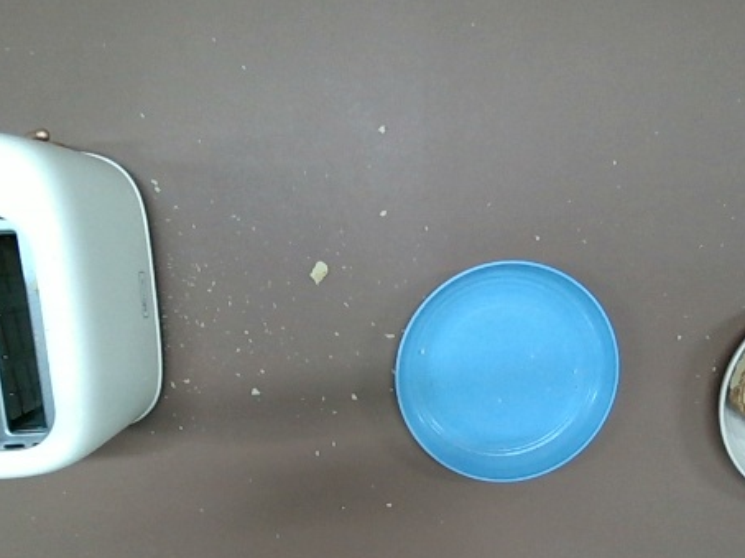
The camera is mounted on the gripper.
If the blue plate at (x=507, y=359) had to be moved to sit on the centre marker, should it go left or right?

left

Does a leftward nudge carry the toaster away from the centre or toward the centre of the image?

away from the centre

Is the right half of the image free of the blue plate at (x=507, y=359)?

no

